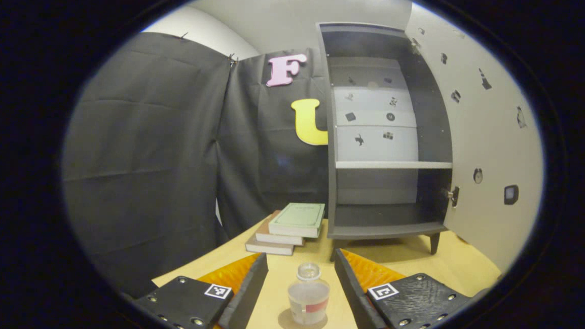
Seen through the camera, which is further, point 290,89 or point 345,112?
point 290,89

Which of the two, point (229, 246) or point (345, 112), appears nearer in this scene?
point (229, 246)

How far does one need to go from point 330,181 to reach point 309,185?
0.546 meters

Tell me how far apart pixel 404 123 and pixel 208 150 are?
1221 millimetres

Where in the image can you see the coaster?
[302,328]

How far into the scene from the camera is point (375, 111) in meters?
0.665

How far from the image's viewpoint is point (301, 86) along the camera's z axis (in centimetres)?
103.3

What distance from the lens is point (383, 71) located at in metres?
0.637

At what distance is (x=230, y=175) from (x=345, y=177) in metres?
0.813

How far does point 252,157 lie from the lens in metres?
1.081

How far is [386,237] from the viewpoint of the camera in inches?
14.12

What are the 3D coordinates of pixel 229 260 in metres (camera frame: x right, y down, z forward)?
(-0.239, 0.401, 0.469)

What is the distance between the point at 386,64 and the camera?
2.049ft

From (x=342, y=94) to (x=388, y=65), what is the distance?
14.57 inches

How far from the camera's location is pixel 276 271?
423 millimetres

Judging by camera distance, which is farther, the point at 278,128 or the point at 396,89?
the point at 278,128

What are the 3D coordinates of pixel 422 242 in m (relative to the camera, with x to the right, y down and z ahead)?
(0.534, 0.361, 0.432)

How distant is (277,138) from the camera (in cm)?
102.5

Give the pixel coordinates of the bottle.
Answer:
[308, 301]
